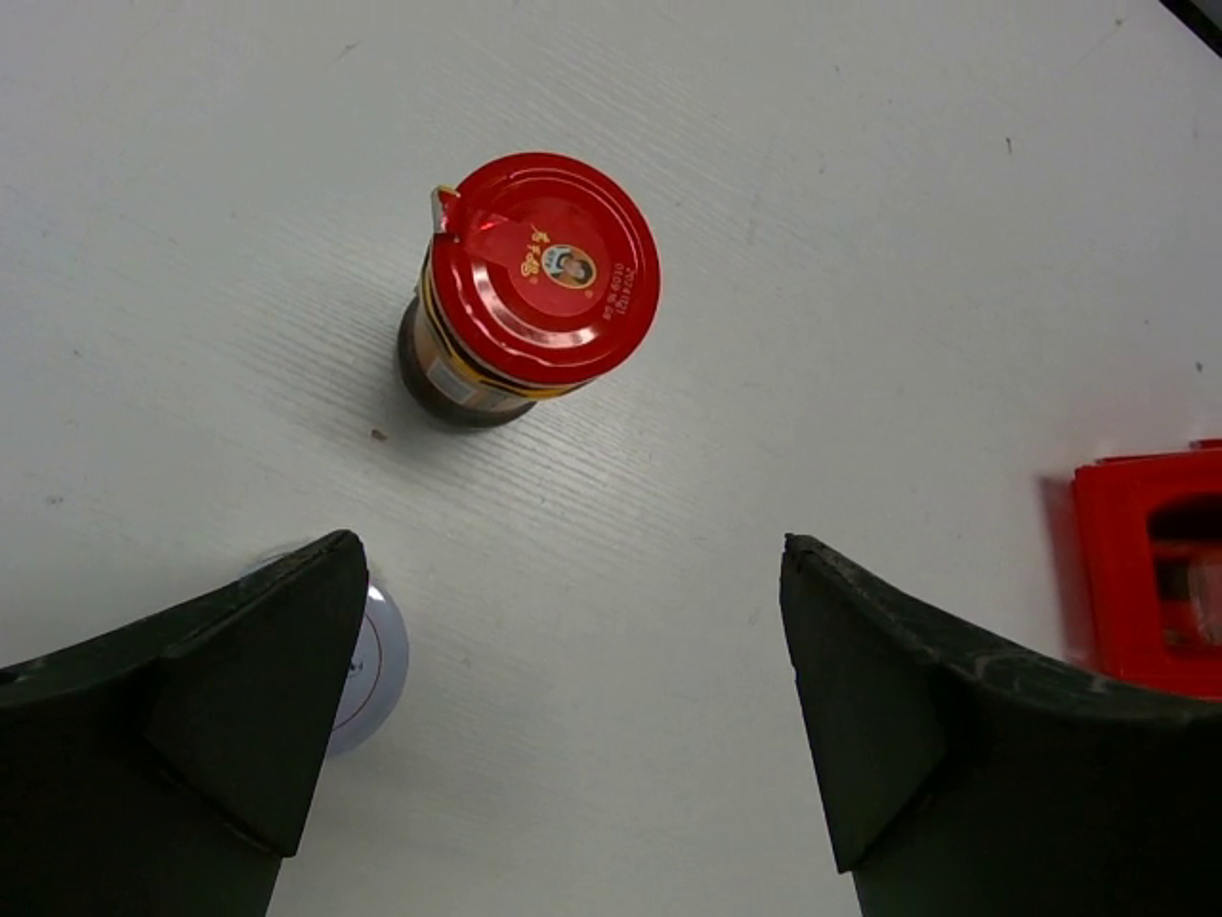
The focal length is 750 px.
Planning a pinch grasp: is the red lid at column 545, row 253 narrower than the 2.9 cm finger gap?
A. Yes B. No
B
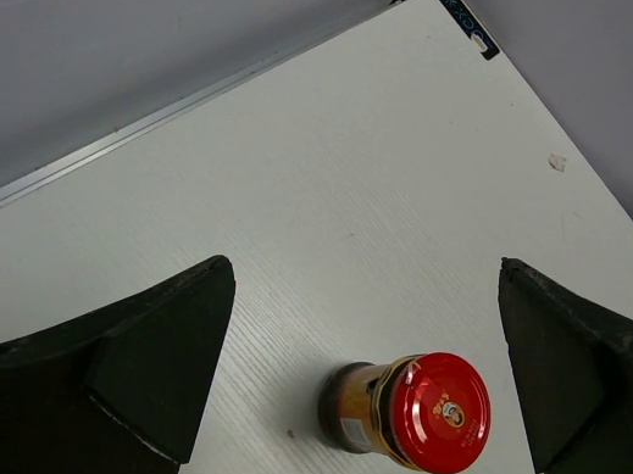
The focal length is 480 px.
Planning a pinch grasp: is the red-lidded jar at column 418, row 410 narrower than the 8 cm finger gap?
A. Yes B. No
A
